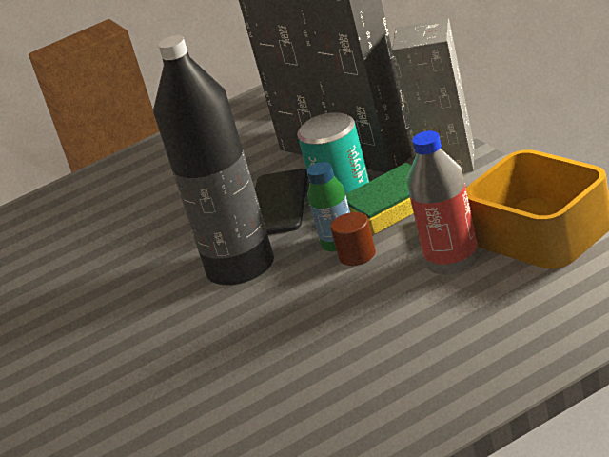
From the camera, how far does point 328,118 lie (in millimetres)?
1867

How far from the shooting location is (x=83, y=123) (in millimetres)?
3997

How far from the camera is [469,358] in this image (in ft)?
5.139

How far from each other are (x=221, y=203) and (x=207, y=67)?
115.59 inches

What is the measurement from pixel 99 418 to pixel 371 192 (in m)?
0.456

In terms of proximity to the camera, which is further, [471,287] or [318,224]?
[318,224]

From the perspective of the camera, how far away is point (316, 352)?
5.379ft

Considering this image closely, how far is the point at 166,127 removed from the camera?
169.4 cm

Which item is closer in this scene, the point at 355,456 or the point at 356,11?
the point at 355,456

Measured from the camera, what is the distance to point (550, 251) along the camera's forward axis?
165.6 cm

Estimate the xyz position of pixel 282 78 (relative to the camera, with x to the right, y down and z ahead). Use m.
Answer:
(-0.030, -0.201, 1.974)

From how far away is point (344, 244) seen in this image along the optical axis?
1755 mm

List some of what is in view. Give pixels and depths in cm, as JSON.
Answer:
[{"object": "can", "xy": [334, 148], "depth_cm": 182.9}]

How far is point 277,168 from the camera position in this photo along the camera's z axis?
6.635ft

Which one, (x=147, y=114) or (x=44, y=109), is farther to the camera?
(x=44, y=109)

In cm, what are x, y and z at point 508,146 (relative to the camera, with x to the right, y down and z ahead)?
(52.3, -21.1, 377.2)

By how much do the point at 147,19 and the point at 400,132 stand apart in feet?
10.753

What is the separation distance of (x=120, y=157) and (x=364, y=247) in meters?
0.544
